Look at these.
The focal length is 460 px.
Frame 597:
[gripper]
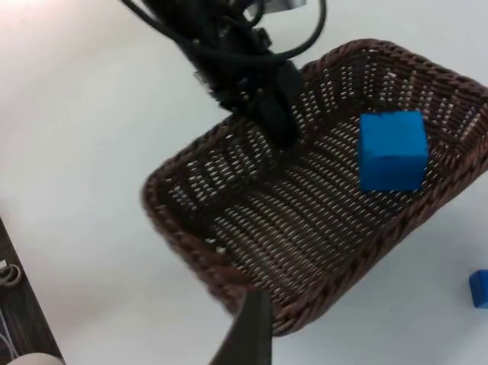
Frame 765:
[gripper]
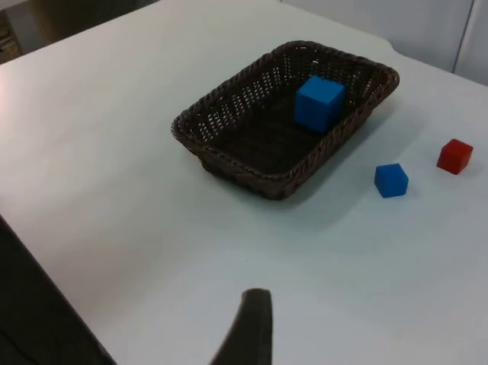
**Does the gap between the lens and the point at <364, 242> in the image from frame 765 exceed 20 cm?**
yes

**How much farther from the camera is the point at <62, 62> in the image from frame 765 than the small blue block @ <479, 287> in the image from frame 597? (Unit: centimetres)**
43.8

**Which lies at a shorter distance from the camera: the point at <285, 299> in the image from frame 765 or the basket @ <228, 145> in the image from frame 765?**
point at <285, 299> in the image from frame 765

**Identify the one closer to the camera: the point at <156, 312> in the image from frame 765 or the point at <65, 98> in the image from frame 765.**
point at <156, 312> in the image from frame 765

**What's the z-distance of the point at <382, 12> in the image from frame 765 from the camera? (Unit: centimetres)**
84.0

